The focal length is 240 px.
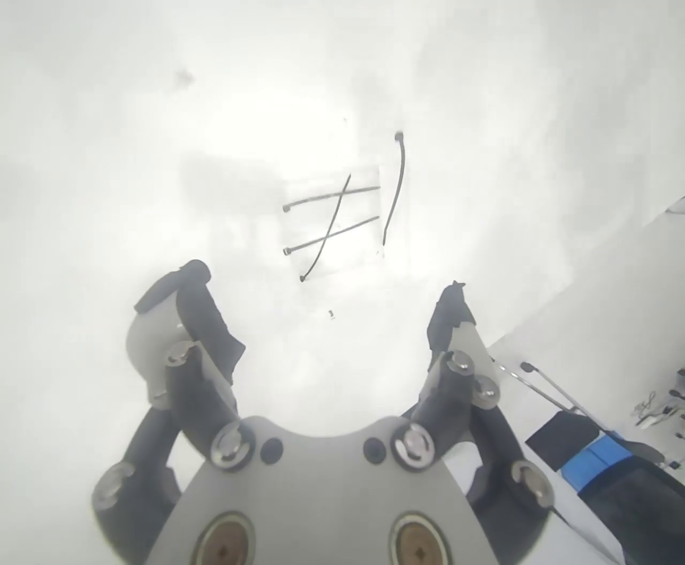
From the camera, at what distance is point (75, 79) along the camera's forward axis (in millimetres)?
138

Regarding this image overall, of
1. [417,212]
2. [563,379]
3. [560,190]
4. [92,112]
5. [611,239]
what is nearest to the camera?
[92,112]

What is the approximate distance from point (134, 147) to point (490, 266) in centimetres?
34.2

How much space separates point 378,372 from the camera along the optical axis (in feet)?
0.981

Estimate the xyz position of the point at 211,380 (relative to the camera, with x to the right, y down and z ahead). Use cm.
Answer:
(-3.8, 3.2, 7.7)

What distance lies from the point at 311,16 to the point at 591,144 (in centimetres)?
29.3

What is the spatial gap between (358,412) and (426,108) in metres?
0.341

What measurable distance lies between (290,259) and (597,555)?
0.431 m

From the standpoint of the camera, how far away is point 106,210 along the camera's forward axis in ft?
0.544

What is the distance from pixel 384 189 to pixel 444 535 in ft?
0.689

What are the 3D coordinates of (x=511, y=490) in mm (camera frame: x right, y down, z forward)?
(47, 54, 62)

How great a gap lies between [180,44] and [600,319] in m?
2.393

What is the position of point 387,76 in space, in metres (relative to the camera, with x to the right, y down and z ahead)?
(0.043, -0.151, 0.176)

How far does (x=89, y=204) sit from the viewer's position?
162mm

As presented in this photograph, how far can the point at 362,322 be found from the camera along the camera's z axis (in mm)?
262

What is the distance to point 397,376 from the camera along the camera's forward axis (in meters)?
0.311

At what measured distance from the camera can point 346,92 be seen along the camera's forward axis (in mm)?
174

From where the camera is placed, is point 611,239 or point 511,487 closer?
point 511,487

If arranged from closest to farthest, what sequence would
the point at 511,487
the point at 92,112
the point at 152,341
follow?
the point at 511,487, the point at 152,341, the point at 92,112

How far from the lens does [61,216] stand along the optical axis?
0.528 ft

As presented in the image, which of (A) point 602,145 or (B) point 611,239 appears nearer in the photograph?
(A) point 602,145

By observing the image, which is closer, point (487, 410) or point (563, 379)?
point (487, 410)

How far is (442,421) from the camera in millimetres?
67
